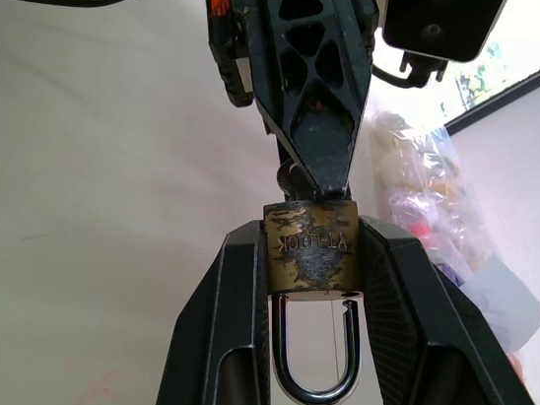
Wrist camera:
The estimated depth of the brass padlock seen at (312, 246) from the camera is 4 inches.
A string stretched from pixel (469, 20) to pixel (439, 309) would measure 5 inches.
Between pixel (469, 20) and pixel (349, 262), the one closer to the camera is pixel (349, 262).
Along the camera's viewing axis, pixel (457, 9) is 6 inches out.
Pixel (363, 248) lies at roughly 4 inches from the camera.
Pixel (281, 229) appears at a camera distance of 4 inches.
